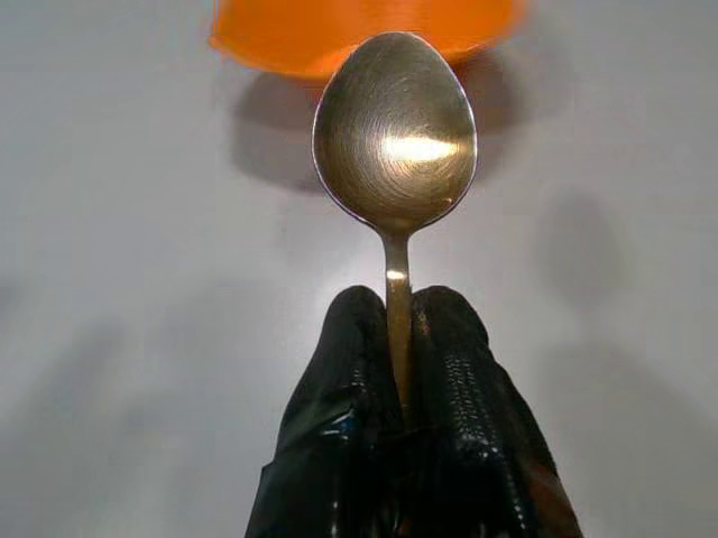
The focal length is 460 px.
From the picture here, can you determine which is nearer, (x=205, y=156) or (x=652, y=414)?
(x=652, y=414)

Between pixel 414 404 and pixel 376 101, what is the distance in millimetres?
79

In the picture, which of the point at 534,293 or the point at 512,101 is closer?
the point at 534,293

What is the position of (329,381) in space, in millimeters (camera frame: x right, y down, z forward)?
(-5, 18, 69)

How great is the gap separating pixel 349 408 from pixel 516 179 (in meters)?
0.20

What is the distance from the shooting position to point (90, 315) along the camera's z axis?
0.21 meters

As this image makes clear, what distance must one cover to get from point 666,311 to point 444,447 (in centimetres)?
16.6

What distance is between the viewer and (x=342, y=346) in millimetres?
75

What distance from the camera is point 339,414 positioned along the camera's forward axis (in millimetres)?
64

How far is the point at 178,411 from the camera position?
0.593ft

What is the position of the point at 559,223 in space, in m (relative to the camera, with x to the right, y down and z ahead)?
(0.095, -0.019, 0.214)

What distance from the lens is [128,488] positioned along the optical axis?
0.17m

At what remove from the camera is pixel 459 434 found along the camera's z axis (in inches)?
2.44

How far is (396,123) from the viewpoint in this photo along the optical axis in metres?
0.12

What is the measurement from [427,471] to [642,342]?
0.15 m

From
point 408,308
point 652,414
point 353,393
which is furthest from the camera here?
point 652,414

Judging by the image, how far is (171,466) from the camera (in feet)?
0.55

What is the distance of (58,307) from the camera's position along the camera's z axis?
215 millimetres

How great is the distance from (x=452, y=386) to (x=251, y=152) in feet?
0.76

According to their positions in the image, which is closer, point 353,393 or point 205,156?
point 353,393

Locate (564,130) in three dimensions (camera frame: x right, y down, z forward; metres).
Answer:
(0.115, -0.075, 0.253)

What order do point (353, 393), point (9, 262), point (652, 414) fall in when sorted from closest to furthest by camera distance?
1. point (353, 393)
2. point (652, 414)
3. point (9, 262)

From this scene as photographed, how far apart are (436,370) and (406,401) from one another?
0.039 ft
